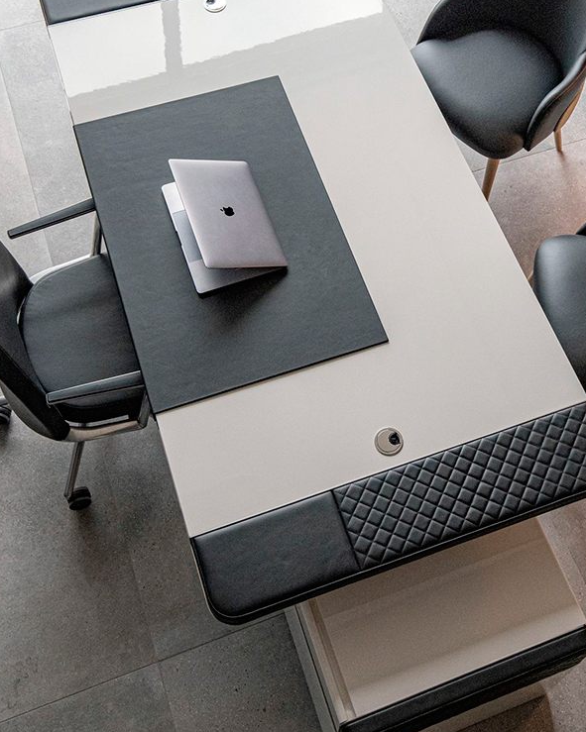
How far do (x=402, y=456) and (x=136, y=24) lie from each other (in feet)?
4.28

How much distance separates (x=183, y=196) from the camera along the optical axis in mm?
1837

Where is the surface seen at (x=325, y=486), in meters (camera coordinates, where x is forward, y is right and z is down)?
(1.69, 0.06, 0.23)

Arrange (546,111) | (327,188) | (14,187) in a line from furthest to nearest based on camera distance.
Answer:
(14,187), (546,111), (327,188)

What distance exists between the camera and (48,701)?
2225mm

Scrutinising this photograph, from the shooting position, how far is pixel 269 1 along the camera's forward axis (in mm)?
2242

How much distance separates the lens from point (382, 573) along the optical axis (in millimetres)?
1737

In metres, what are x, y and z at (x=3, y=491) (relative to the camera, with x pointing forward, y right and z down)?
(2.45, -0.82, 0.35)

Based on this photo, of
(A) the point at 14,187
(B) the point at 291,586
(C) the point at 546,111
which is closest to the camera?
(B) the point at 291,586

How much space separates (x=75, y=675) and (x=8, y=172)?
1.64 metres

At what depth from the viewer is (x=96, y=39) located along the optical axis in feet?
7.08

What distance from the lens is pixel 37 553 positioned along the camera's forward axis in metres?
2.39

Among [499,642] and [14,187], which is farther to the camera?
[14,187]

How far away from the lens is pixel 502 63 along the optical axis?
2568 millimetres

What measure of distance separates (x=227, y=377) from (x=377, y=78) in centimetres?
90

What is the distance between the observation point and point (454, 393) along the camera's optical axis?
1.78 metres

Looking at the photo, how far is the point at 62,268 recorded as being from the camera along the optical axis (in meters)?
2.18

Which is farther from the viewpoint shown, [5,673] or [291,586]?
[5,673]

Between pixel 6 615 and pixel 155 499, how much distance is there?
0.49 meters

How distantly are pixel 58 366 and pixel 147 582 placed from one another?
27.0 inches

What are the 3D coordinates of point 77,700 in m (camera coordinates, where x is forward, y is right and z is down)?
(2.23, -0.55, 0.85)

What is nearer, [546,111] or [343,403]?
[343,403]

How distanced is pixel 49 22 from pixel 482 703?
6.40ft
